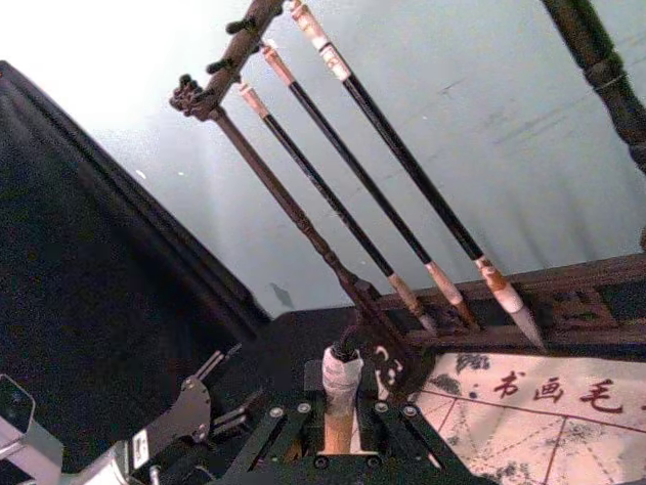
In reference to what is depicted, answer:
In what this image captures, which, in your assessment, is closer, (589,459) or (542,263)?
(589,459)

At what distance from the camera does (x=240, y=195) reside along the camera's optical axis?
68.4cm

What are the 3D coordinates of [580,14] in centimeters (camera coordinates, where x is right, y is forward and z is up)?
(9.9, 15.4, 8.8)

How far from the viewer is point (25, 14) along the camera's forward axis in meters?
0.694

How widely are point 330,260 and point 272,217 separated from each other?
0.314 meters

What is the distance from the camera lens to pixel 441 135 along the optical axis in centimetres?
36.3

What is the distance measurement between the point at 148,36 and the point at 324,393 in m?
0.561

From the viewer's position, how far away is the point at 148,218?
3.000 feet

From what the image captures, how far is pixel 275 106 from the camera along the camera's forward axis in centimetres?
47.3

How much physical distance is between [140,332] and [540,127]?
2.827 feet

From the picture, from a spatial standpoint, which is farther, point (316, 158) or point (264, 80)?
point (316, 158)

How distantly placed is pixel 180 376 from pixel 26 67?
75.0cm

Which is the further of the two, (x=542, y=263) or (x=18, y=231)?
(x=18, y=231)

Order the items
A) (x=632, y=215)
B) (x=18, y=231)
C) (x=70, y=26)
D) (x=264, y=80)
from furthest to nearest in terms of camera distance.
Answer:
(x=18, y=231), (x=70, y=26), (x=264, y=80), (x=632, y=215)

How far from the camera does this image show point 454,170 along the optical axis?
380 mm

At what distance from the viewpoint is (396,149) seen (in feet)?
0.766

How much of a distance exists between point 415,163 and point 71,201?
87.9 centimetres

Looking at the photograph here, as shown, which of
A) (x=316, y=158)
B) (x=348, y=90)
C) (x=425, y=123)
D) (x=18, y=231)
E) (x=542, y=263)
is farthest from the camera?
(x=18, y=231)

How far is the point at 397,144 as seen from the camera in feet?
0.762

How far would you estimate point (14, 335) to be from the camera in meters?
0.794

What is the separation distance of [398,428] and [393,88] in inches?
12.09

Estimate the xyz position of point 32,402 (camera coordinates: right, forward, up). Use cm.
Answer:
(-24.7, 33.8, -13.6)

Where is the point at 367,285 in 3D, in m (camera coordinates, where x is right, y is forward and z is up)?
(0.040, 0.370, -0.040)
